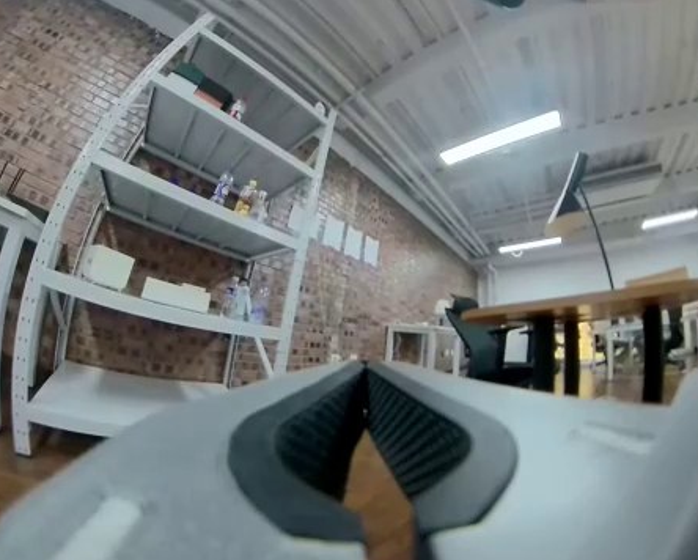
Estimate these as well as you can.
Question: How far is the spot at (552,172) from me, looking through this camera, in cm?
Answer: Close to 242.3 cm.

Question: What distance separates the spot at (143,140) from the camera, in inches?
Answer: Close to 35.7 in.

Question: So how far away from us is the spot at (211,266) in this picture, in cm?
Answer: It's 129.6 cm away.

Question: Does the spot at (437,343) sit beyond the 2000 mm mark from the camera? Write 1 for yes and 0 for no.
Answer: 1

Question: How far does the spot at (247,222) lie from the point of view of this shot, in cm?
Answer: Roughly 87.8 cm from the viewpoint.

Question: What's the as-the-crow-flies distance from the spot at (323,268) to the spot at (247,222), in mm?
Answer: 1046 mm

